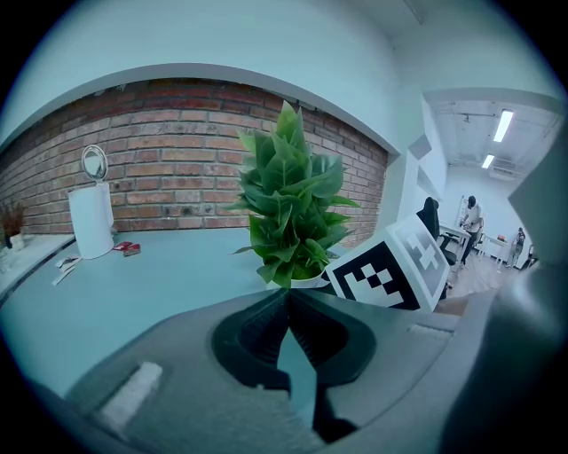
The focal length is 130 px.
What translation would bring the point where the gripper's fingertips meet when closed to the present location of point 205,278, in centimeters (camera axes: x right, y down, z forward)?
(-18.7, 6.8, 15.4)

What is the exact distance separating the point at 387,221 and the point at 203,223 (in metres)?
1.428

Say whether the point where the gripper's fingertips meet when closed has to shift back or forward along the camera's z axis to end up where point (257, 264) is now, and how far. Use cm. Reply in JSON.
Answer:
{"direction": "forward", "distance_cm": 23.8}

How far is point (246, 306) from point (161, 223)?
2.093 feet

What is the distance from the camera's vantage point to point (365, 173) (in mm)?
910

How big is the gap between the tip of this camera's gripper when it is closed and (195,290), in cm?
23.5

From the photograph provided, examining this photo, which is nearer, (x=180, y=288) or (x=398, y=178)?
(x=180, y=288)

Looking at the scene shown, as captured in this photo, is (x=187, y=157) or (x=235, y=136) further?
(x=235, y=136)

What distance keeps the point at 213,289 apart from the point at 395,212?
1400 mm

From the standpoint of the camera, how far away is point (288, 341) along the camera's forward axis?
0.158m

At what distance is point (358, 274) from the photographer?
90 millimetres

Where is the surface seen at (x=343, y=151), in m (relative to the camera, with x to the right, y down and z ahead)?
(0.370, -0.476, 0.758)

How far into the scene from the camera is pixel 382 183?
3.463ft

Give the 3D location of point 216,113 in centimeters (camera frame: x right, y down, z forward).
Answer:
(-28.5, -47.0, 42.6)

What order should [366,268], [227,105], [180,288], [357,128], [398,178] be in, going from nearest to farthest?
[366,268] → [180,288] → [227,105] → [357,128] → [398,178]

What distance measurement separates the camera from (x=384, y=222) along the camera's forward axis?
111.1 cm

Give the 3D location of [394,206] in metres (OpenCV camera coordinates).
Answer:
(0.990, -0.173, 1.014)

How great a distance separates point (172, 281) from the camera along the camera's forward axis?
230 mm

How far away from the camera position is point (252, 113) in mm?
488

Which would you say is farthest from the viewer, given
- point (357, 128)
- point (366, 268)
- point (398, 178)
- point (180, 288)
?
point (398, 178)

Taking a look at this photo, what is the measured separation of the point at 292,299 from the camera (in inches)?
3.76

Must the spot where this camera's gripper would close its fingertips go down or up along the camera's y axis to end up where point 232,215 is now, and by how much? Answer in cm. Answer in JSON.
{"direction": "up", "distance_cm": 10.0}

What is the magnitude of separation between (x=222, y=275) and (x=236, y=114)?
62.4 cm

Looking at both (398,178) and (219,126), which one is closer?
(219,126)

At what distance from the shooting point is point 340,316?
61mm

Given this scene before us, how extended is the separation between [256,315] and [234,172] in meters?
0.589

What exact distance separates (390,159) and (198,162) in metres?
1.473
